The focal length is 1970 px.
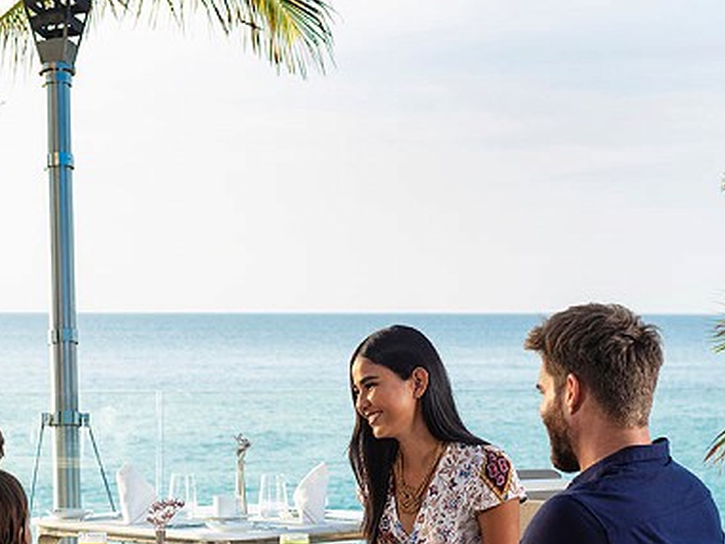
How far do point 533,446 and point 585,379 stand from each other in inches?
994

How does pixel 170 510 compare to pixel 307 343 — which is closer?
pixel 170 510

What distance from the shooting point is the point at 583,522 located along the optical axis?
3368 millimetres

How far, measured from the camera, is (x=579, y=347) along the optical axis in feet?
11.6

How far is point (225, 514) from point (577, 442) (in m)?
2.78

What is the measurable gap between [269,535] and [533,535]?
2.49 meters

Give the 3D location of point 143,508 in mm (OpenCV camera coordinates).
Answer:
(-683, 740, 6122)

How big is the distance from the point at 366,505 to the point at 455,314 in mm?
33420

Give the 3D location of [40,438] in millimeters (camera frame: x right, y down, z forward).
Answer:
(-1298, 673, 7897)

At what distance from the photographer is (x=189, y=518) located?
6220 millimetres

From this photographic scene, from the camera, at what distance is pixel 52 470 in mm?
7725

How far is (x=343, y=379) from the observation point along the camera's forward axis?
4020 cm

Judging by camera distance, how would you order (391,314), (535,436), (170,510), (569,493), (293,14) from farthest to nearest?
(391,314), (535,436), (293,14), (170,510), (569,493)

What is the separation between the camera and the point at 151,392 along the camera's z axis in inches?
330

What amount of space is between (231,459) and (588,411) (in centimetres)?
466

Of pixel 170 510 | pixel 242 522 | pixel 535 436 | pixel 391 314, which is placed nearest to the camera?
pixel 170 510

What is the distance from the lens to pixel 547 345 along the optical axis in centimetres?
360

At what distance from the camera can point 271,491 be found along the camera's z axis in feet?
20.8

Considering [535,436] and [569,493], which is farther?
[535,436]

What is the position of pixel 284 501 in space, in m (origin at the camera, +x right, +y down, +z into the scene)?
(-0.25, 0.74, 6.37)

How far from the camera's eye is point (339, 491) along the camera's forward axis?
18440mm

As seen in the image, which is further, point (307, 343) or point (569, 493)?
point (307, 343)

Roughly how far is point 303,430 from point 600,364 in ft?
24.5
